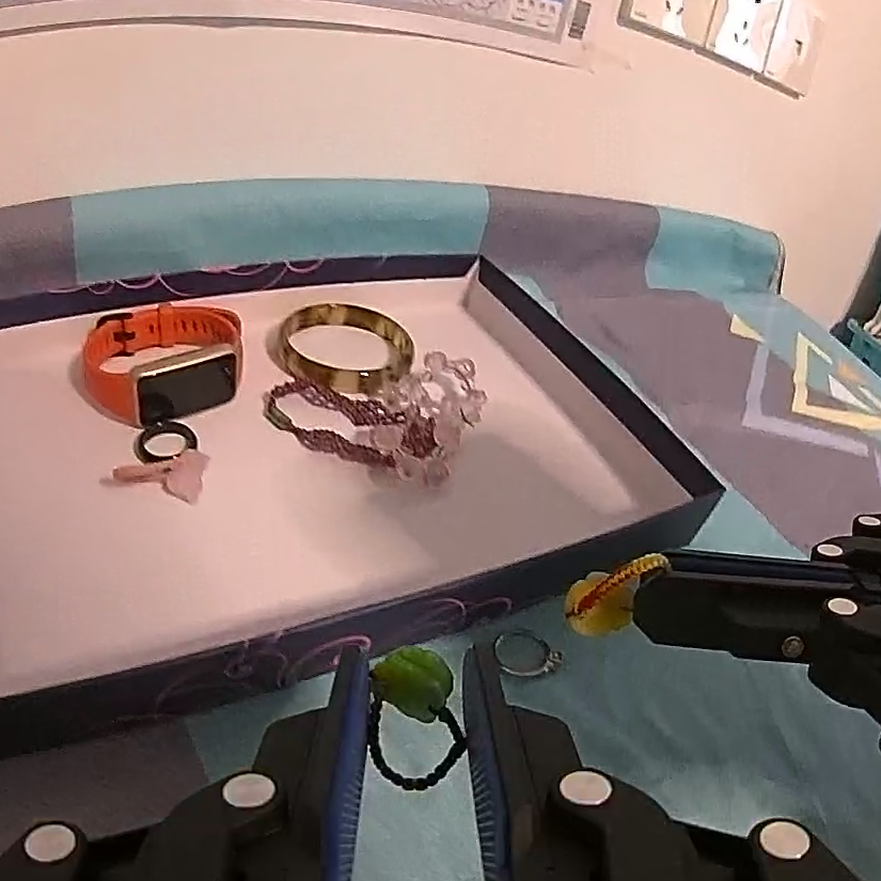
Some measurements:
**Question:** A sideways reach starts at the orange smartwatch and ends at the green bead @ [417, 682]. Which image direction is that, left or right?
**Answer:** right

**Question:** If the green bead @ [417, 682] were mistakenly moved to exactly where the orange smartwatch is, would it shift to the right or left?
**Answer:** left

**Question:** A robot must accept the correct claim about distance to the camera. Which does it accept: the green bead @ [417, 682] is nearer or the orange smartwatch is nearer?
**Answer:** the green bead is nearer

